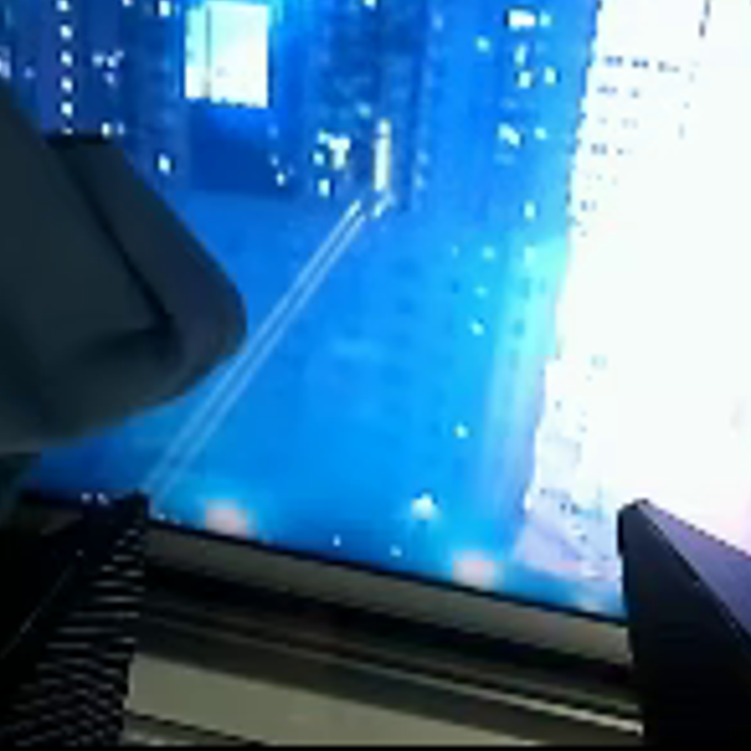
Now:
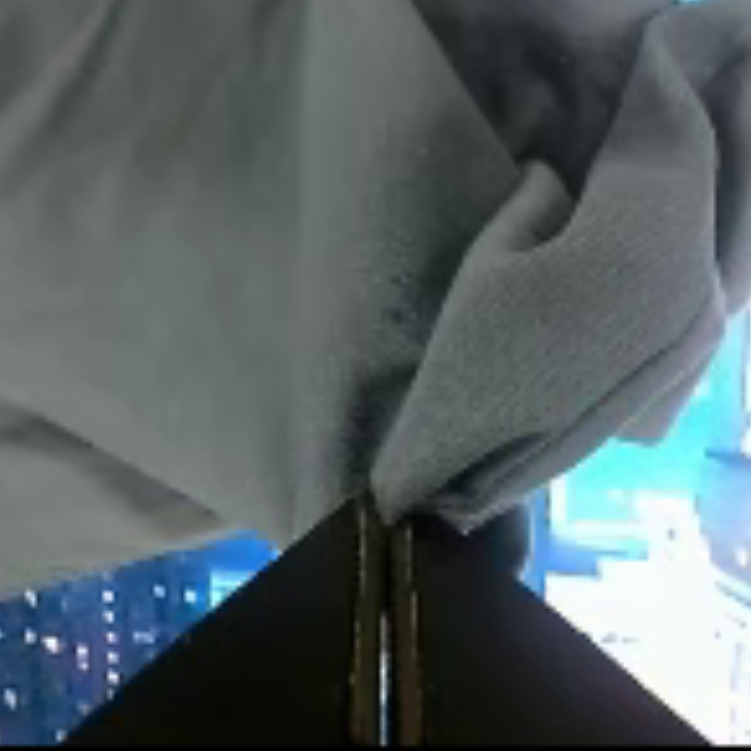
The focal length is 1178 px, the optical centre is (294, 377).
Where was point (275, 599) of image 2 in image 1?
on the gripper
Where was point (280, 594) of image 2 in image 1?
on the gripper
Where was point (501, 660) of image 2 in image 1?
on the gripper
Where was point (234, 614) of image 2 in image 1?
on the gripper
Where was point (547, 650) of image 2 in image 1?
on the gripper
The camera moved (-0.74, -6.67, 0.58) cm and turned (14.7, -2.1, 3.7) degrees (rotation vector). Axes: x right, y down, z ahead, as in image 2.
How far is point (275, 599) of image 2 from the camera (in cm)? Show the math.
Same point in image 1: it moves with the camera, so can't triangulate
Estimated depth ≈ 13.2 cm
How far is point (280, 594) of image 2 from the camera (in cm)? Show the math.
Same point in image 1: it moves with the camera, so can't triangulate
Estimated depth ≈ 13.3 cm
